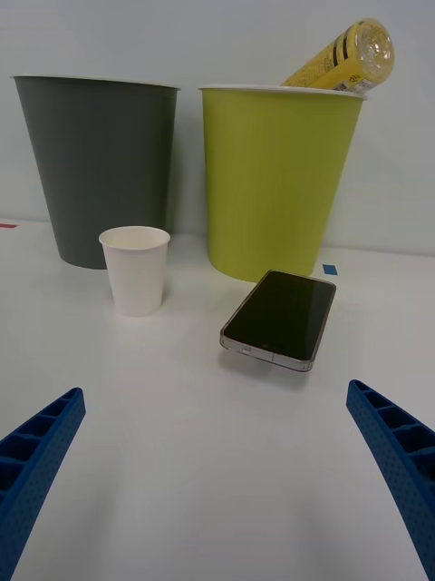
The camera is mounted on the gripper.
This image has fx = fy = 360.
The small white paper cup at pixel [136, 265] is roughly 2.3 inches across.
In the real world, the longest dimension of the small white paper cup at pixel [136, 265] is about 3.9 inches.
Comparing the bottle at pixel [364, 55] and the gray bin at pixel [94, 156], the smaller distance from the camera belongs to the bottle.
